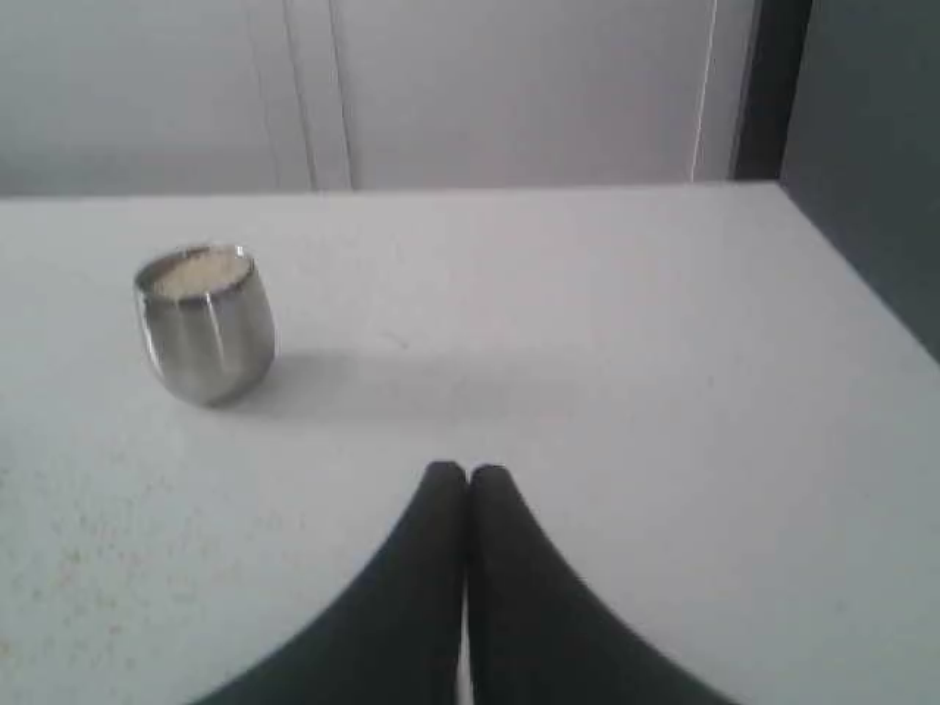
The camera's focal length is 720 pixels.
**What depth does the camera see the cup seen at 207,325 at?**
About 40.9 cm.

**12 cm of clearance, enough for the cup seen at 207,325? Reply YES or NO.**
YES.

